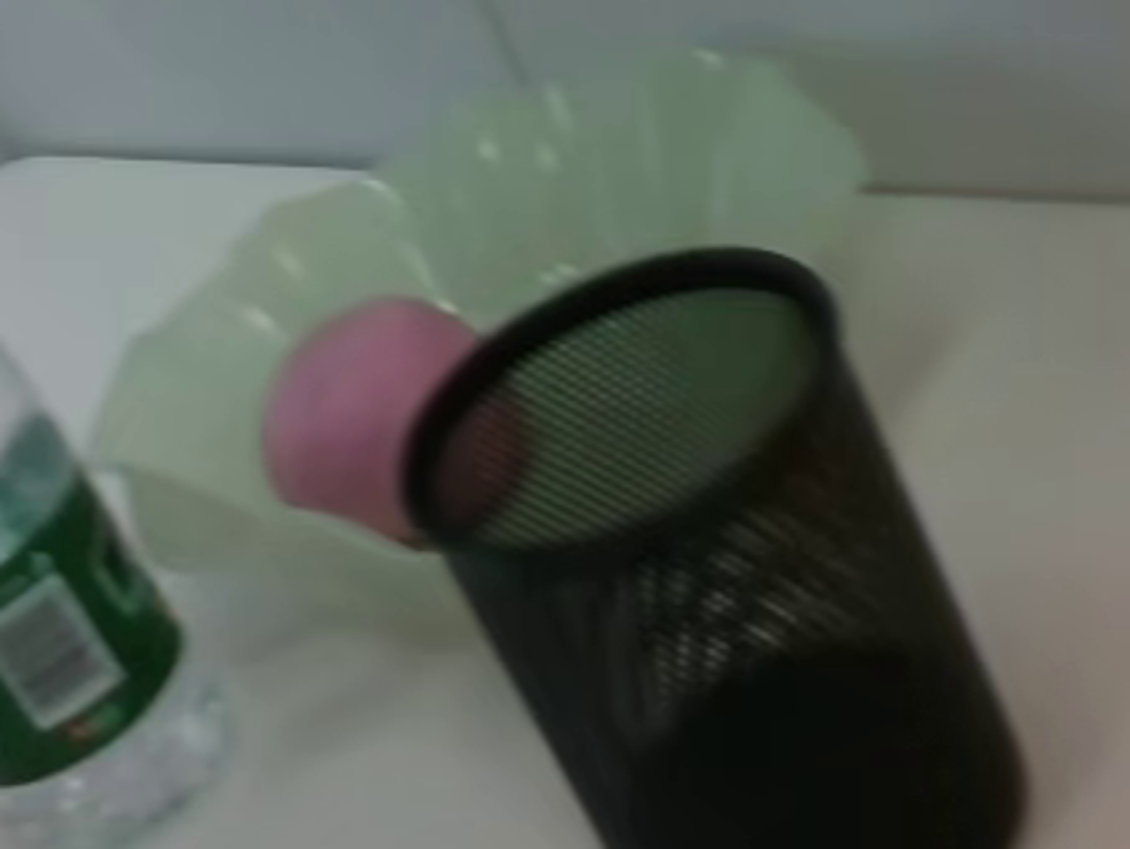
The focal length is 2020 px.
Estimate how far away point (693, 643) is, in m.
0.32
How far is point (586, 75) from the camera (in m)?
0.64
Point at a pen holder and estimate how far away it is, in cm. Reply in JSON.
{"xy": [747, 496], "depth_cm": 31.2}
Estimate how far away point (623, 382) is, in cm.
38.2
